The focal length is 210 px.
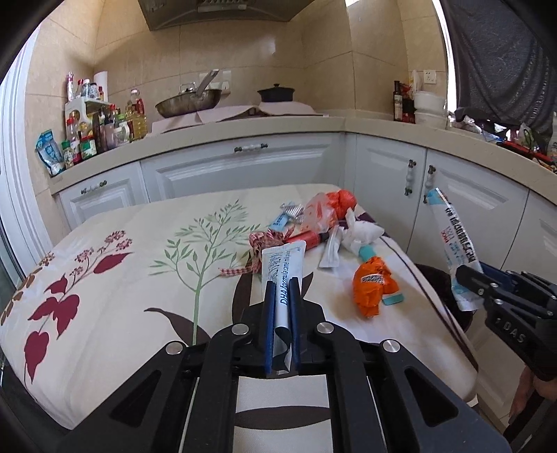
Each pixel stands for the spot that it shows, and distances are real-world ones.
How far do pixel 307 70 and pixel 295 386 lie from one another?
147.2 cm

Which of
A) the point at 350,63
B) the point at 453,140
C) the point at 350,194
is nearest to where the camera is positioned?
the point at 350,194

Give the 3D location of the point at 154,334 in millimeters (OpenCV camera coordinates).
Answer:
(-124, 98, 165)

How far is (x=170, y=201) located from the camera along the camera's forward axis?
0.496 meters

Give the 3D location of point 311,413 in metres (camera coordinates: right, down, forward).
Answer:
(0.020, 0.123, 0.107)

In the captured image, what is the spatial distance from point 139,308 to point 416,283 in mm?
317

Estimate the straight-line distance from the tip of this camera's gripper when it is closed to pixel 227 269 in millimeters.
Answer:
139

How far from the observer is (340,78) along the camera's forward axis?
0.833m

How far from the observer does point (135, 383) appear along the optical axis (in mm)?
44

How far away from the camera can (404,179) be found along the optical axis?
1.978ft

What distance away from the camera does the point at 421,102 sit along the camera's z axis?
2.316ft

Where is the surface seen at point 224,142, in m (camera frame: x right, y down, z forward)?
(-0.190, -0.307, 0.652)

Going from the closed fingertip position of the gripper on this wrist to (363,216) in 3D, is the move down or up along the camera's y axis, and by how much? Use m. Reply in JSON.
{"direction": "up", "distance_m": 0.067}

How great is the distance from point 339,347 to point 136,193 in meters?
0.764

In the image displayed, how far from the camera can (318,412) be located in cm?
10.8

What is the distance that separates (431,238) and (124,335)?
0.750 metres

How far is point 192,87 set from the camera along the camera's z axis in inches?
28.91

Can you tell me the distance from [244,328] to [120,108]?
1.367 metres

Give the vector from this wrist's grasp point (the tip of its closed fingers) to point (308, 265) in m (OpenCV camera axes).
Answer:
(0.033, 0.003, 0.122)

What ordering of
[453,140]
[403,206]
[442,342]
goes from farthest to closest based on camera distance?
[403,206], [453,140], [442,342]

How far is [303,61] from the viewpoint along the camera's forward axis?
1.044 meters

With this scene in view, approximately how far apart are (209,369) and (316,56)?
1403mm

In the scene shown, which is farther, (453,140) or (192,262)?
(453,140)

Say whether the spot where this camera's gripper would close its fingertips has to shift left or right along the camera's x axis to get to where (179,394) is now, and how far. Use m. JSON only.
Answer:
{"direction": "left", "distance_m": 0.031}

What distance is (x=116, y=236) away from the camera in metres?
0.348

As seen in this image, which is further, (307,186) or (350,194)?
(307,186)
